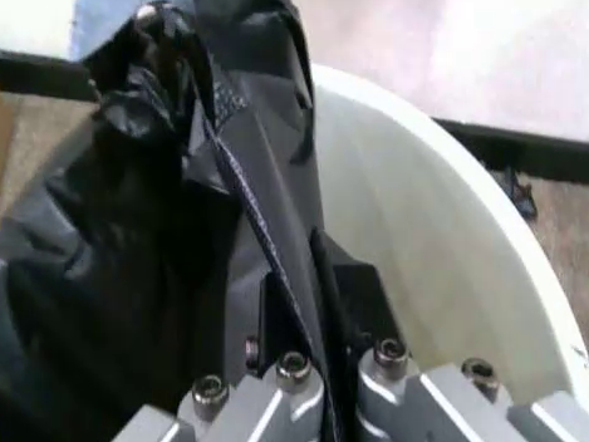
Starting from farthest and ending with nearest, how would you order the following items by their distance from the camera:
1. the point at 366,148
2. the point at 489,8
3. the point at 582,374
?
the point at 489,8, the point at 366,148, the point at 582,374

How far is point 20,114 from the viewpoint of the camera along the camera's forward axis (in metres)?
0.54

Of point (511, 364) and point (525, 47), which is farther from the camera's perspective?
point (525, 47)

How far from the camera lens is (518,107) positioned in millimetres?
506

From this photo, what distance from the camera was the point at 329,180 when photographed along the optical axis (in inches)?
10.63

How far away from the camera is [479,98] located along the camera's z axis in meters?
0.50

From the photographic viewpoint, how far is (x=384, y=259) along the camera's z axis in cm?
27.5

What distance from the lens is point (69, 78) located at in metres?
0.53

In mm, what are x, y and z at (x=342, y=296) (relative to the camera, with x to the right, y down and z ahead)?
(13, 15, 111)

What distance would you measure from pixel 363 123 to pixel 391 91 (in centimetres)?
28.4

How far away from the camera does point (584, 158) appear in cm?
54.7

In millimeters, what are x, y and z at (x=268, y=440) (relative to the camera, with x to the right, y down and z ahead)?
(-5, 31, 74)

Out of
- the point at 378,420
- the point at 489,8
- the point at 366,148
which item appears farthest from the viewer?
the point at 489,8

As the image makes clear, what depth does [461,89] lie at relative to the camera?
1.624 ft

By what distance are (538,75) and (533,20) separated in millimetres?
60

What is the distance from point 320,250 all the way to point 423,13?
38.2 centimetres

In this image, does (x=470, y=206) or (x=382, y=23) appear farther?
(x=382, y=23)

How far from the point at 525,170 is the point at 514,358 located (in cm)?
41.5

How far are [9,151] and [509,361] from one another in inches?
22.98

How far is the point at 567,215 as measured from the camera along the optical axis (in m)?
0.55

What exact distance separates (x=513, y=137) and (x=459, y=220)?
36.7 cm

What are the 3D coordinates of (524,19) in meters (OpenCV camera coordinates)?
(0.230, -0.151, 0.433)

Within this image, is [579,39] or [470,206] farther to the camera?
[579,39]
